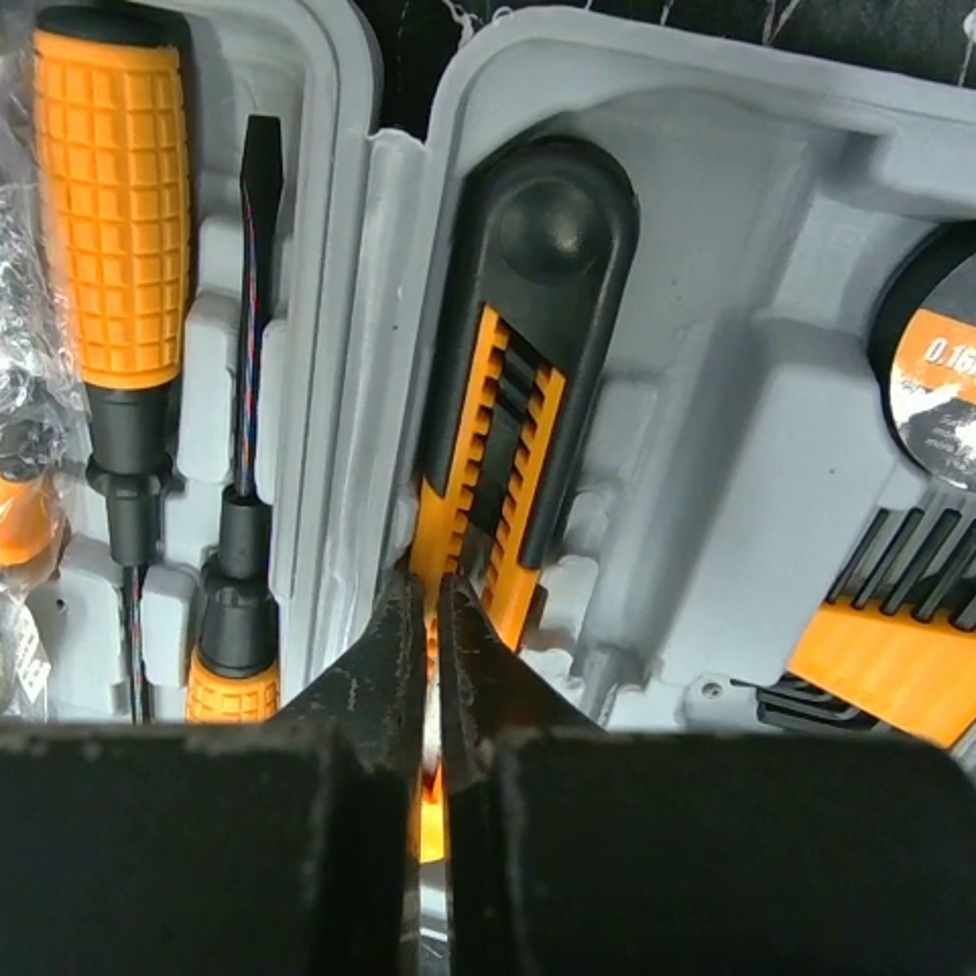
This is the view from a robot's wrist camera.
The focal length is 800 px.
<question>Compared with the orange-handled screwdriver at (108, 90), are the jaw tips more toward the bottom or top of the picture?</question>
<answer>bottom</answer>
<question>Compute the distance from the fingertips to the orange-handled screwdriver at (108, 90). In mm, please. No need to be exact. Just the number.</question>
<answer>97</answer>
